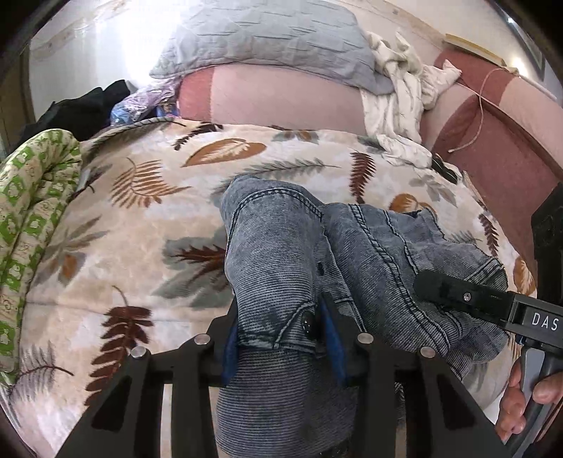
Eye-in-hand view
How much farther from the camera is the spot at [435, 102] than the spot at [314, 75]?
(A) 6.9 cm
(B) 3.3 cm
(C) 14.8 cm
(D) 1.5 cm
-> (A)
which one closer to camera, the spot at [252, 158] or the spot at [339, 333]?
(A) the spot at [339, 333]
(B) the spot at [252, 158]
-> (A)
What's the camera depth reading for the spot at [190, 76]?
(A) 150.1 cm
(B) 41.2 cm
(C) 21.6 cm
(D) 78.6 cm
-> (B)
